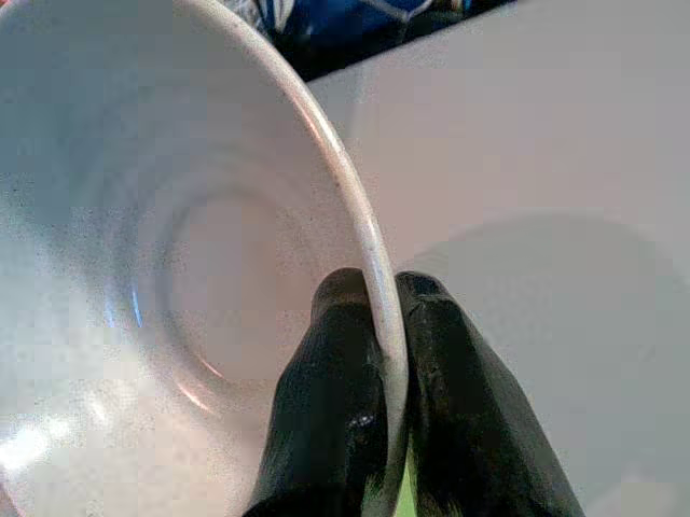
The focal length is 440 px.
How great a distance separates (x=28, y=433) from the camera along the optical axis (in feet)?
0.485

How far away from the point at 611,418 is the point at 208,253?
160 millimetres

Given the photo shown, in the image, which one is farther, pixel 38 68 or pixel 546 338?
pixel 546 338

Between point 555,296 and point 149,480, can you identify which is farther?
point 555,296

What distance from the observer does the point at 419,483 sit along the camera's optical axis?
0.065 meters

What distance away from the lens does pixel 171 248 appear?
145 mm

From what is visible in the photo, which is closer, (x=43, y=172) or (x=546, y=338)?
(x=43, y=172)

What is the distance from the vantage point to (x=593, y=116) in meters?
0.291

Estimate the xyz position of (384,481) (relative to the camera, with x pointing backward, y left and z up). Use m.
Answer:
(-0.066, -0.006, -0.034)

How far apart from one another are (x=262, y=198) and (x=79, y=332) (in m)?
0.086

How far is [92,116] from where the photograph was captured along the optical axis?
0.405 ft

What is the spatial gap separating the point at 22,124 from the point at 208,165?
0.165 feet

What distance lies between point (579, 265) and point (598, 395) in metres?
0.069

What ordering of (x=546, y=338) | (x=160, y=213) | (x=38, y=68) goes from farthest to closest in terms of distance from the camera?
(x=546, y=338), (x=160, y=213), (x=38, y=68)

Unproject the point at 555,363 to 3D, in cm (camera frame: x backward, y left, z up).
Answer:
(-19.0, -9.1, -4.7)

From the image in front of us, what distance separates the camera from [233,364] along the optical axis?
145 mm

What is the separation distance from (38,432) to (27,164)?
0.294ft

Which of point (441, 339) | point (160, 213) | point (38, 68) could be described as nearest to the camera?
point (441, 339)

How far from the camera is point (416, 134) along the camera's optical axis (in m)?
0.368

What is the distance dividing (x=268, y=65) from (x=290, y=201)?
0.050 m

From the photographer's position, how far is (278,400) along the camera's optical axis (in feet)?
0.209

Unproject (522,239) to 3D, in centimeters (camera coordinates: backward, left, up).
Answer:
(-24.5, -9.9, 0.8)

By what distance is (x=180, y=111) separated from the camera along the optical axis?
0.380 feet
